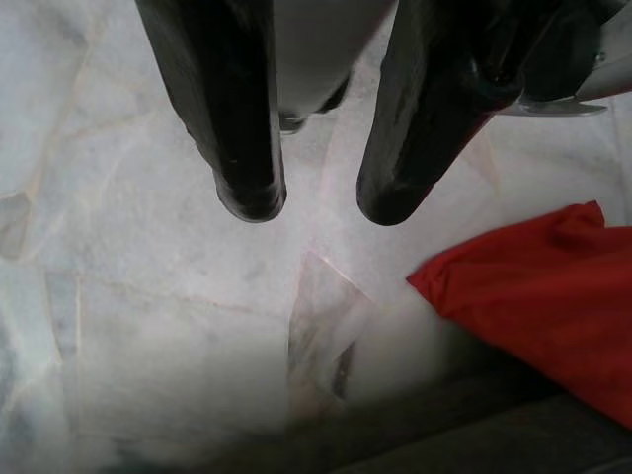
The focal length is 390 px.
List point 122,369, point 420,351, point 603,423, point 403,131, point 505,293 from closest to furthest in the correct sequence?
1. point 403,131
2. point 603,423
3. point 505,293
4. point 122,369
5. point 420,351

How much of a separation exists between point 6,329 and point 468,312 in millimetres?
680

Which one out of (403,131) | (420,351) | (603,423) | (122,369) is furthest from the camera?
(420,351)

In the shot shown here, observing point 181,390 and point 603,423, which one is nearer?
point 603,423

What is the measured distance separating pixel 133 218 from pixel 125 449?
359mm

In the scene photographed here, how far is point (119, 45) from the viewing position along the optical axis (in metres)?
0.569

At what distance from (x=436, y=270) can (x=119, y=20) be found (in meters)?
0.623

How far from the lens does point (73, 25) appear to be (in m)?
0.557

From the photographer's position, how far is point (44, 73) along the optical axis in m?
0.555

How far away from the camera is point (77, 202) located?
571 millimetres

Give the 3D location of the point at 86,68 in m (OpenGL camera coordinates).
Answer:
(-0.340, 0.244, -0.563)

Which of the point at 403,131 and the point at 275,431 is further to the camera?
the point at 275,431

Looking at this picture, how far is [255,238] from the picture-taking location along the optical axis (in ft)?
2.037

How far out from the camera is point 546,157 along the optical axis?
0.723 metres

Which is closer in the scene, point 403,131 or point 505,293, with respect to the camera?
point 403,131

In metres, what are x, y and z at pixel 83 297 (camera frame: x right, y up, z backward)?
(-0.352, -0.093, -0.578)

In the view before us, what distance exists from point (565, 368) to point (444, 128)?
1.535 feet

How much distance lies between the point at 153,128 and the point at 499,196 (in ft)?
1.940

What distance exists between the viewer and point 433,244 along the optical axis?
2.227 feet

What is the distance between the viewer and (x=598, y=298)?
0.397 meters

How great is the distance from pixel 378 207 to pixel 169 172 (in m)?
0.563

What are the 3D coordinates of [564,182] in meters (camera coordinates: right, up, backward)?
(0.466, 0.102, -0.736)

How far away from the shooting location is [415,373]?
2.300 ft
